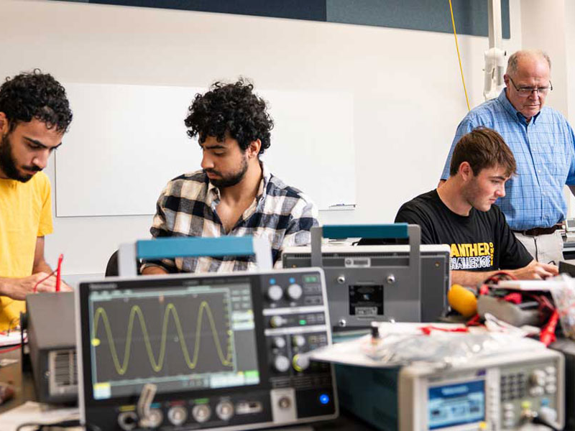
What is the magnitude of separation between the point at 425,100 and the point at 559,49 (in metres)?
1.16

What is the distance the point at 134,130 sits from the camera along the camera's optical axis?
165 inches

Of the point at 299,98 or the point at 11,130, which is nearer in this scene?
the point at 11,130

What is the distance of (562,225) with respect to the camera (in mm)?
3466

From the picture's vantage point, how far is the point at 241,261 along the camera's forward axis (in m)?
1.84

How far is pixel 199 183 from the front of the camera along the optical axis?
2007 millimetres

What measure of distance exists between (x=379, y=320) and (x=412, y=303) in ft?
0.26

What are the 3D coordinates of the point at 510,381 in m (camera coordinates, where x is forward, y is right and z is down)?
(0.89, 0.32, 0.24)

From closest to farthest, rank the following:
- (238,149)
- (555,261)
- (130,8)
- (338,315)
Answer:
(338,315)
(238,149)
(555,261)
(130,8)

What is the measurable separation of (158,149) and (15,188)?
2.12 metres

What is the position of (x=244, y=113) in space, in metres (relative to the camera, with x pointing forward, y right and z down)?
(2.04, -0.14, -0.34)

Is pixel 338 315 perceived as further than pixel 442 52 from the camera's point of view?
No

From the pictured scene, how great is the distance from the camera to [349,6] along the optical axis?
475 cm

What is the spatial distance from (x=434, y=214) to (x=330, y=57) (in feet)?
8.95

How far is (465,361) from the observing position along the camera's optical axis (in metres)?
0.86

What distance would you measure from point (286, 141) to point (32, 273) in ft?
8.21

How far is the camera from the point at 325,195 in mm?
4621

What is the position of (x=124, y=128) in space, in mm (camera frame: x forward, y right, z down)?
(4152, -1079, -574)

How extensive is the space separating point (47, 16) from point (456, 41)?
311 centimetres

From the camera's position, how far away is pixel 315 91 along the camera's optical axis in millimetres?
4630

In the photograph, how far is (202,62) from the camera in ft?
14.4

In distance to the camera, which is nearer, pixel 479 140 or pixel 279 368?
pixel 279 368

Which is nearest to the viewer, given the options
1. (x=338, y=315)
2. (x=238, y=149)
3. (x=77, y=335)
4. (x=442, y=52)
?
(x=77, y=335)
